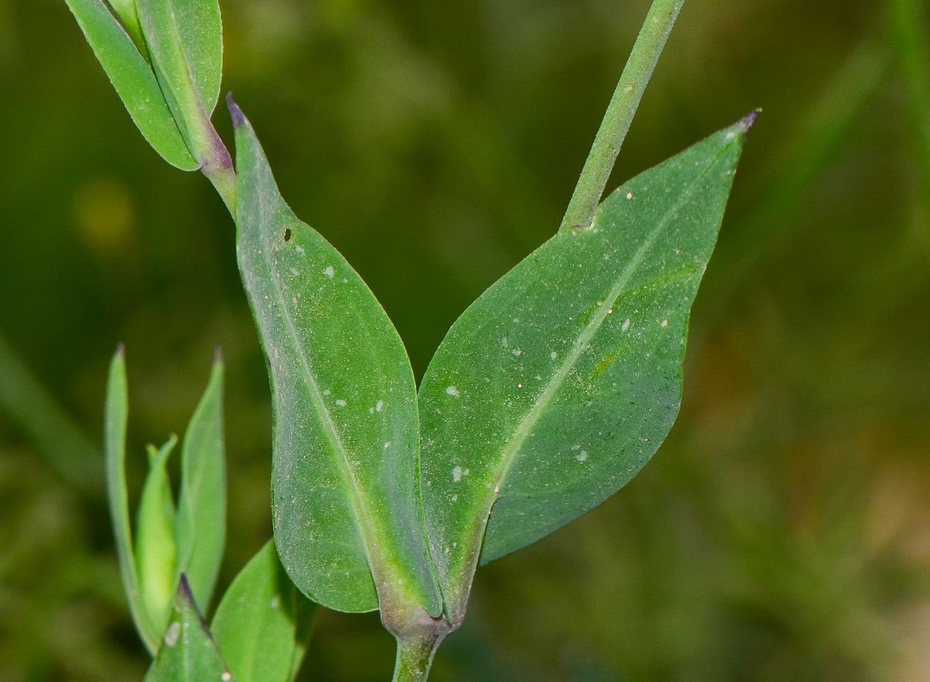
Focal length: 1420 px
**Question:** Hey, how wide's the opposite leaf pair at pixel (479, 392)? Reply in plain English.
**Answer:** Maybe 52 mm.

